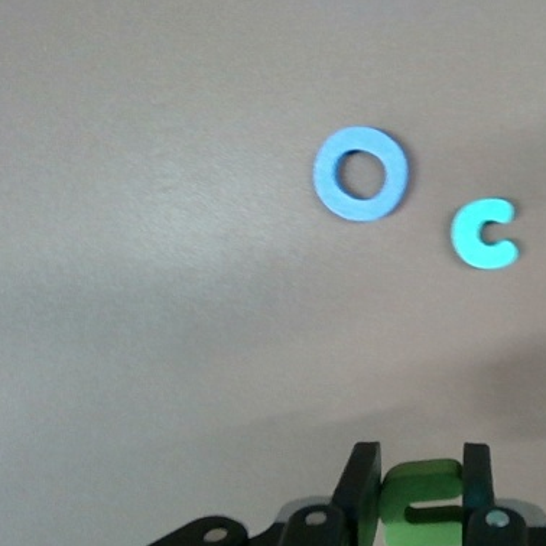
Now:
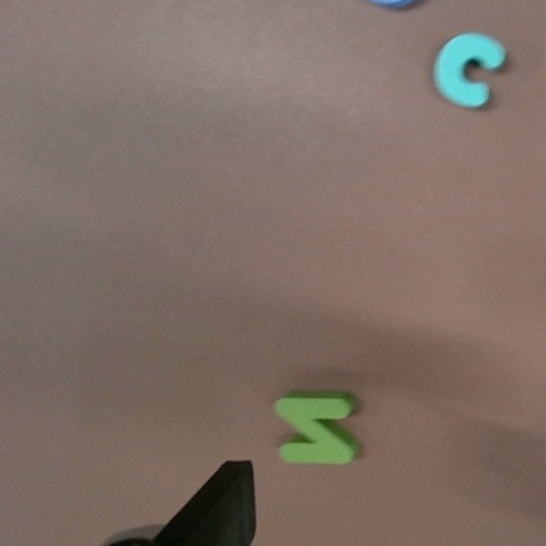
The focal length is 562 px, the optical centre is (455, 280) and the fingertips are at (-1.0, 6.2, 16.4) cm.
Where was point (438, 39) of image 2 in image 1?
[443, 217]
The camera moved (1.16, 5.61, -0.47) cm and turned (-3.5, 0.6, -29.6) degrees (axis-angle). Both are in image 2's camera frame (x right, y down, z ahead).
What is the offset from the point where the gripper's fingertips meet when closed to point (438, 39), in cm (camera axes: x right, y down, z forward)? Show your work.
In image 1: (443, 217)
Lens distortion: small
Corrected for the turn = (443, 217) rotated by (3.5, -0.6, 29.6) degrees = (479, 184)
Shift in y = 184 - 39 = 145 px
Pixels from centre = 184 - 280 = -96 px
Depth = (focal length · move down - pixels from centre · move ahead) / shift = (562 · 5.61 - (-96) · (-0.47)) / 145 = (3152.82 - 45.12) / 145 = 3107.7 / 145 = 21.4 cm
Right of the camera = (x - centre x) · depth / focal length = (438 - 455) · 21.4 / 562 = -0.6 cm
Down from the camera = (y - centre y) · depth / focal length = (39 - 280) · 21.4 / 562 = -9.2 cm
From the fingertips = (right, down, depth) - fingertips = (-0.6, -9.2, 21.4) - (-1.0, 6.2, 16.4) = (0.4, -15.4, 5.0) cm
Would closing now pinch that exact spot? no
